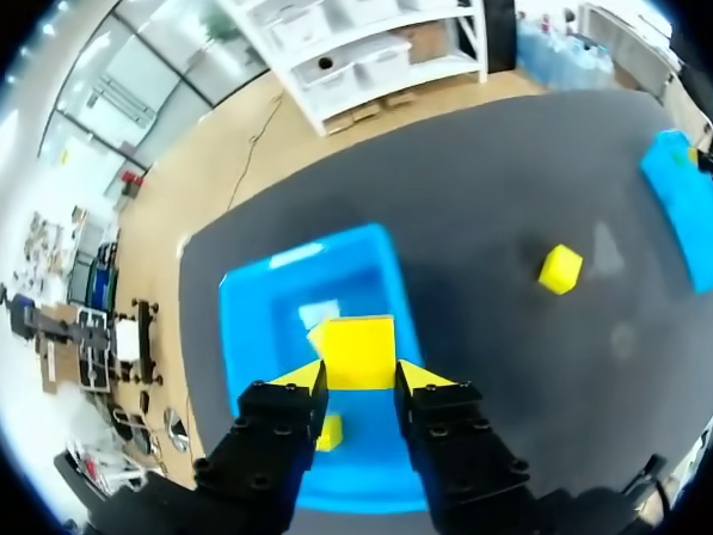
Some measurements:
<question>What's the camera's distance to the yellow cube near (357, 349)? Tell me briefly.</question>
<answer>The depth of the yellow cube near (357, 349) is 4.3 inches.</answer>
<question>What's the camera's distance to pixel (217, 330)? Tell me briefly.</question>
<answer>The depth of pixel (217, 330) is 12.0 inches.</answer>
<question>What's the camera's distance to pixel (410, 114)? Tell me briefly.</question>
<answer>The depth of pixel (410, 114) is 48.4 inches.</answer>
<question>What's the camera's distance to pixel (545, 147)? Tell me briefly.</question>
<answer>The depth of pixel (545, 147) is 8.9 inches.</answer>
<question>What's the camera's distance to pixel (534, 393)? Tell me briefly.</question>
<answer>The depth of pixel (534, 393) is 6.7 inches.</answer>
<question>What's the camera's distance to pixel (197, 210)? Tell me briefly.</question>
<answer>The depth of pixel (197, 210) is 64.3 inches.</answer>
